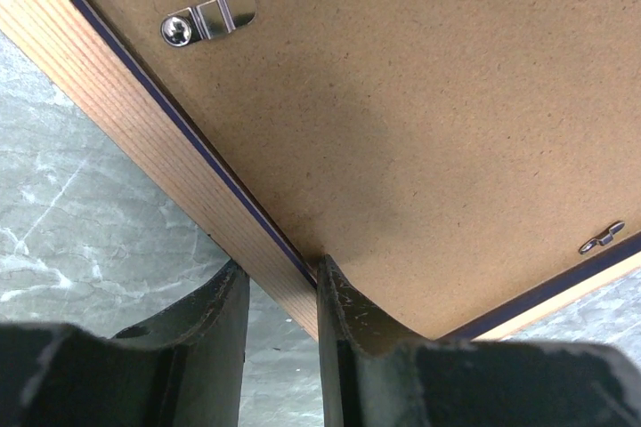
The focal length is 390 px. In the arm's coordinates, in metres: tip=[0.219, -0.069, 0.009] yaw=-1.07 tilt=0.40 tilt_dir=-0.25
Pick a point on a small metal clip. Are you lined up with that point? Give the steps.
Small metal clip: pixel (604, 237)
Spot straight below the gripper: (285, 260)
Offset right in the picture ~ 0.164 m
Offset up in the picture ~ -0.019 m (measured in the arm's xy plane; from this camera angle, the point appears above the landing spot)
Picture right, in the arm's axes = (cos(yaw), sin(yaw)) = (cos(-1.07), sin(-1.07)) = (0.480, -0.877)
Picture up, in the arm's axes = (-sin(yaw), cos(yaw)) = (0.877, 0.480)
Move = offset right * picture right + offset up * picture up = 0.164 * (0.480, -0.877) + (-0.019) * (0.877, 0.480) = (0.062, -0.153) m
New position = tip + move = (0.219, -0.069) + (0.062, -0.153) = (0.281, -0.222) m
Distance to move = sqrt(0.062**2 + (-0.153)**2) = 0.165 m
Lined up (within 0.02 m)? 0.165 >= 0.02, so no
